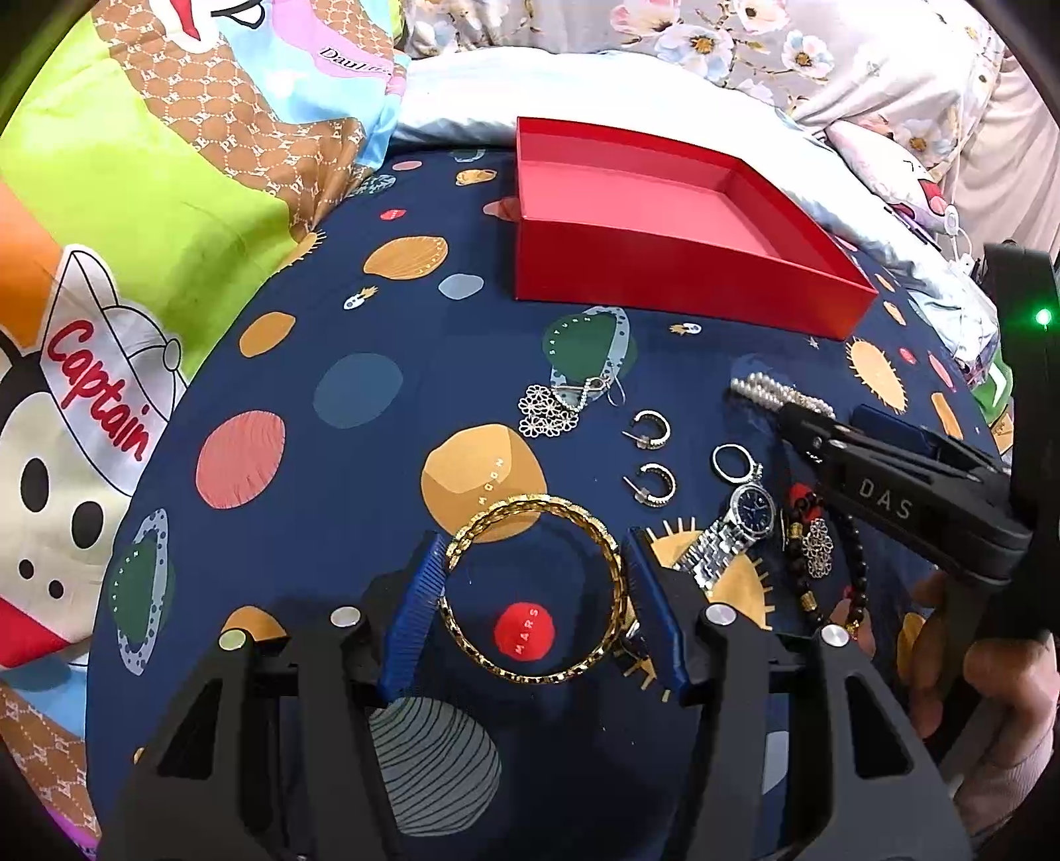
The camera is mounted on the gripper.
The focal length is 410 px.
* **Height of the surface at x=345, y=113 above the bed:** 7 cm.
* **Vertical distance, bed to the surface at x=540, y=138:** 3 cm.
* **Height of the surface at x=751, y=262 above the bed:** 4 cm.
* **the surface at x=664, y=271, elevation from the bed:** 3 cm.
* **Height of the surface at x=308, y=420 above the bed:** 0 cm.
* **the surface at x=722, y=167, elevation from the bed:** 3 cm.
